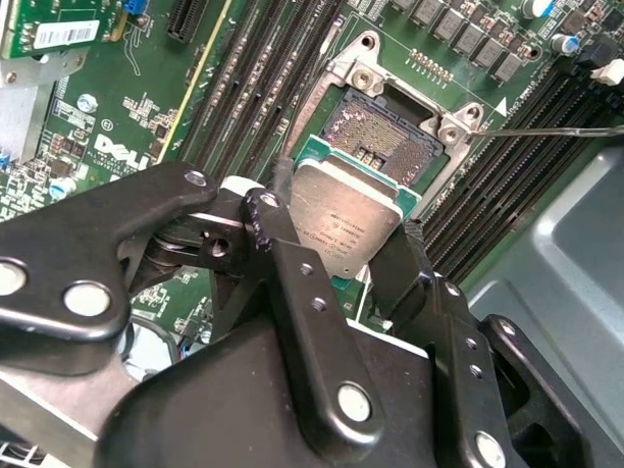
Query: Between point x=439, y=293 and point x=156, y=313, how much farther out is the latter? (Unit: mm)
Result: Approximately 116 mm.
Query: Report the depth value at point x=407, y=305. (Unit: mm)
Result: Approximately 122 mm.
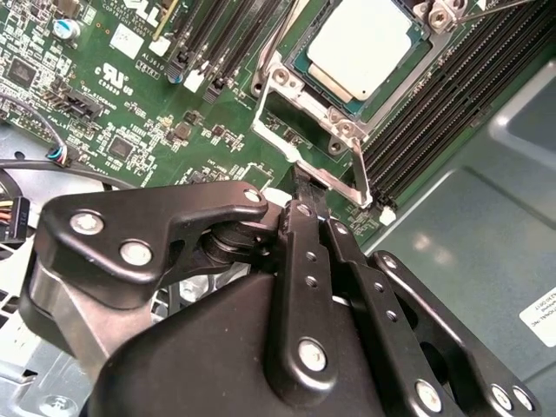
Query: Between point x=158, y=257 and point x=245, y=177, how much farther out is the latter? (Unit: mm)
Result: Approximately 139 mm.
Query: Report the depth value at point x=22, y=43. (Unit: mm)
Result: Approximately 169 mm.
